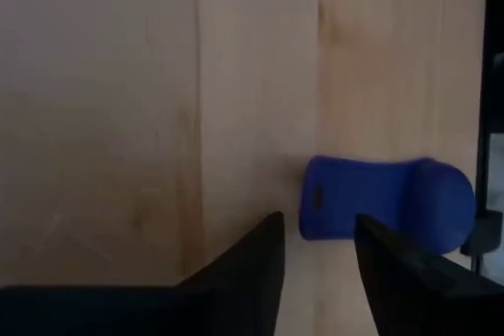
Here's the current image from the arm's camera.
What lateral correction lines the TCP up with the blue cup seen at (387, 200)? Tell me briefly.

Looks like 3.0 cm right.

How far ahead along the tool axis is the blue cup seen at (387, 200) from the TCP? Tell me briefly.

About 3.0 cm.

